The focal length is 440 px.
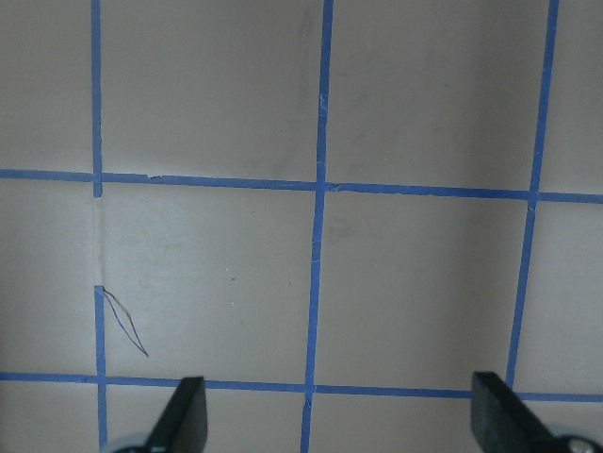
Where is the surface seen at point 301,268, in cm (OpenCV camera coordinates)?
(-0.2, 4.8, 50.0)

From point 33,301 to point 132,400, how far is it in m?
0.16

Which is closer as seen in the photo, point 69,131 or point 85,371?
point 69,131

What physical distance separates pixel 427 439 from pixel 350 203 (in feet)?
1.00

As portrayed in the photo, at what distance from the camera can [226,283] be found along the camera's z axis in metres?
0.50

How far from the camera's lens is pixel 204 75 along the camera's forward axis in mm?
467

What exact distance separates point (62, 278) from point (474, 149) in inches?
19.09

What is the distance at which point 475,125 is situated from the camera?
477 millimetres

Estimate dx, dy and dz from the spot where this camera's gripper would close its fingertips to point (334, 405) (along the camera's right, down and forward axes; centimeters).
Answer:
(2.5, 15.7, 36.6)

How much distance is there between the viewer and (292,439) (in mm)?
532

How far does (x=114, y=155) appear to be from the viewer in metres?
0.48

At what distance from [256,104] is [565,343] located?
452mm

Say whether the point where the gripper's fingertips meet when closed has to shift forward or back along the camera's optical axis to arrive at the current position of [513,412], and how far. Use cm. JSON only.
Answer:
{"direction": "back", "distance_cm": 4.2}

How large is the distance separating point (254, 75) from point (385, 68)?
0.459 feet

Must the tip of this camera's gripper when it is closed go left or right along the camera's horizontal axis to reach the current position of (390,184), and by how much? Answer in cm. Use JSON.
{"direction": "right", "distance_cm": 8.5}

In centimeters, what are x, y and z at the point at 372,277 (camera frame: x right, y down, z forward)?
(7.9, 5.9, 50.3)

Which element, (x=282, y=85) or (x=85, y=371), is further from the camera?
(x=85, y=371)

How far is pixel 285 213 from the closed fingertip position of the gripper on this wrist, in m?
0.34

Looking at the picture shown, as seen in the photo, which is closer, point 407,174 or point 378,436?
point 407,174

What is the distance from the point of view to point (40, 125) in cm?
47.3

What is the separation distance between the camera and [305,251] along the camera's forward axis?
49.7 cm

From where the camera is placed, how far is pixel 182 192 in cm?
48.6

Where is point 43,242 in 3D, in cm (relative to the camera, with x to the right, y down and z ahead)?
(-29.3, 1.7, 49.3)

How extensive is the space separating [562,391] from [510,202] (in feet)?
0.79

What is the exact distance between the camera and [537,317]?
51.1 centimetres
